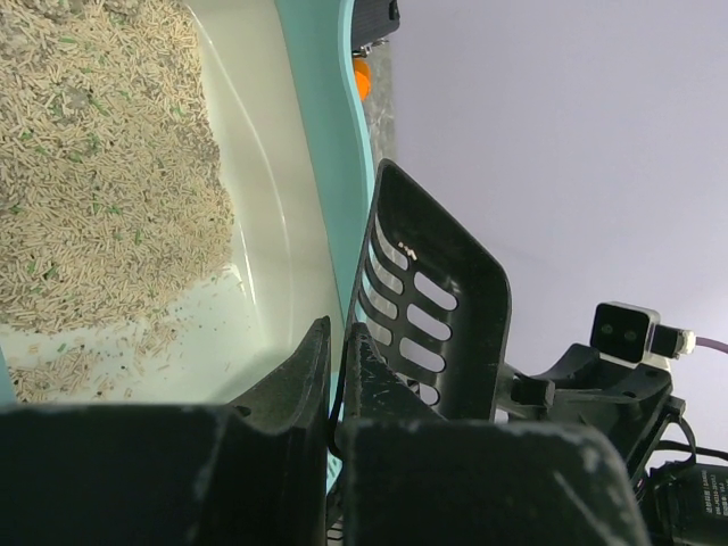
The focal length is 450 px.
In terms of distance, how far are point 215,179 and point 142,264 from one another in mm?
111

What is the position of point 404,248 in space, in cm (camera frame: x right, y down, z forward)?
(1.9, -1.2, 19.7)

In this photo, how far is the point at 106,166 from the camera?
295mm

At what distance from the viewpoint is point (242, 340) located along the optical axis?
0.437 meters

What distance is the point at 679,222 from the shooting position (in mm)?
629

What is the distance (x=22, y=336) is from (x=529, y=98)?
2.364ft

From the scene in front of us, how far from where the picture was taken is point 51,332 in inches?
10.95

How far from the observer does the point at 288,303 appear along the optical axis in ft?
1.519

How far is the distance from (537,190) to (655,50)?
24.4 cm

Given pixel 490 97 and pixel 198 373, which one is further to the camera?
pixel 490 97

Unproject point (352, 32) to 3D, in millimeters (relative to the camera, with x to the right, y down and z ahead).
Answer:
(-12, -293, 532)

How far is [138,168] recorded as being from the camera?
321 mm

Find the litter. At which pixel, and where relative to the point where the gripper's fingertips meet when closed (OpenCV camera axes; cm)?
[104,183], offset (-16.6, -7.9, 14.5)

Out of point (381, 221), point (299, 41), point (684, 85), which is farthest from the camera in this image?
point (684, 85)

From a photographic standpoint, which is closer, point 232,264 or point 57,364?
point 57,364

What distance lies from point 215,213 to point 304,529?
0.361 meters

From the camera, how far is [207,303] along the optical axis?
1.294 feet

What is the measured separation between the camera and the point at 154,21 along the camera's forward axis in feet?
1.097
